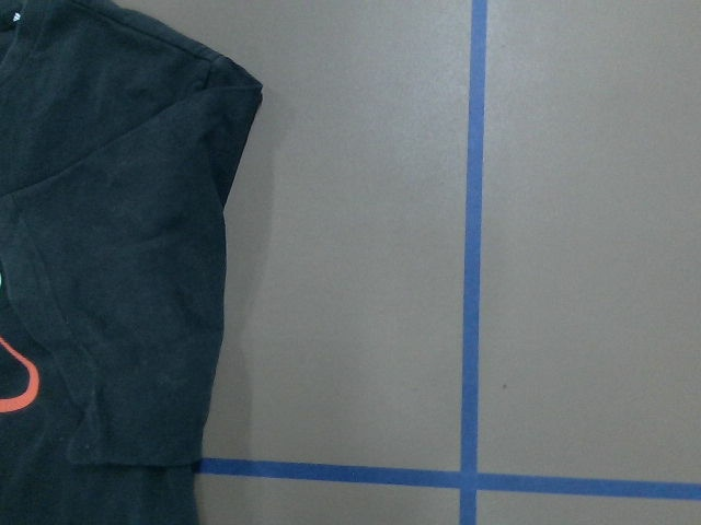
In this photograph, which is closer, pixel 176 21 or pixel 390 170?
pixel 390 170

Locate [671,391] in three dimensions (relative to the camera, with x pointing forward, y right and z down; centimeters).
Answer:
(30.2, 19.2, 7.8)

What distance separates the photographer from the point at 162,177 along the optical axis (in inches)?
12.64

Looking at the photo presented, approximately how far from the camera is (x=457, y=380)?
30.9 centimetres

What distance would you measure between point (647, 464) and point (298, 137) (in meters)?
0.293

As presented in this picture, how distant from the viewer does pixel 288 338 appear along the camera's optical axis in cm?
31.7

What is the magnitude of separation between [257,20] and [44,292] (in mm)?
228

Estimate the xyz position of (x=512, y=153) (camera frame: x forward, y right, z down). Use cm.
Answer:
(32.4, 10.2, -6.9)

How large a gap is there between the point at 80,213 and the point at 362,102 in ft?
0.648

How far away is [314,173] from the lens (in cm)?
33.0

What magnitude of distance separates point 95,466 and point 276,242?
0.173 m

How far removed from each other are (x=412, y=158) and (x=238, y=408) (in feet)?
0.632

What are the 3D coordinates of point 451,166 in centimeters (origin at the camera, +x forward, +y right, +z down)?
(32.5, 6.4, -6.0)

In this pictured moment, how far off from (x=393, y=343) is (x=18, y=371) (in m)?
0.238

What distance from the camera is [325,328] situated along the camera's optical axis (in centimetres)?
31.7

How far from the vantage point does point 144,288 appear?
0.317 metres

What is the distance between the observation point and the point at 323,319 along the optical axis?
1.041 ft

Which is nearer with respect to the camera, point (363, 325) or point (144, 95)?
point (363, 325)

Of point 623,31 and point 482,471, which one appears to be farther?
point 623,31

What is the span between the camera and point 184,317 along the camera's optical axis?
311 millimetres

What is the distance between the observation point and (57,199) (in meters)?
0.332
